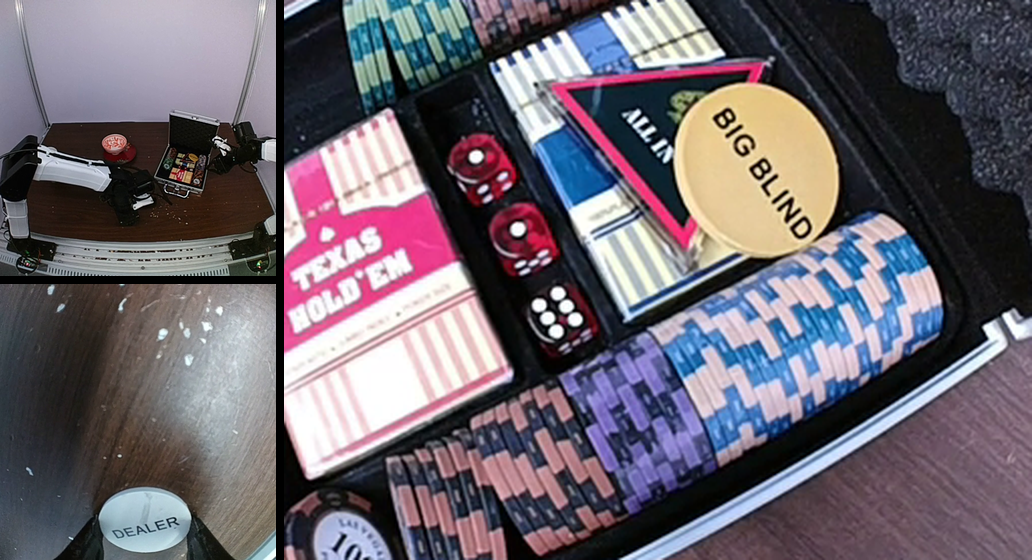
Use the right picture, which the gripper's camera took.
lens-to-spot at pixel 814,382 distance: 157 mm
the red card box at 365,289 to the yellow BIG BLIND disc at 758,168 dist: 110 mm
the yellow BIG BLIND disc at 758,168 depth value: 175 mm
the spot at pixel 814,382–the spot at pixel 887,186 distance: 56 mm
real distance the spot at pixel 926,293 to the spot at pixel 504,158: 122 mm
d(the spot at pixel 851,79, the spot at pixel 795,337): 77 mm
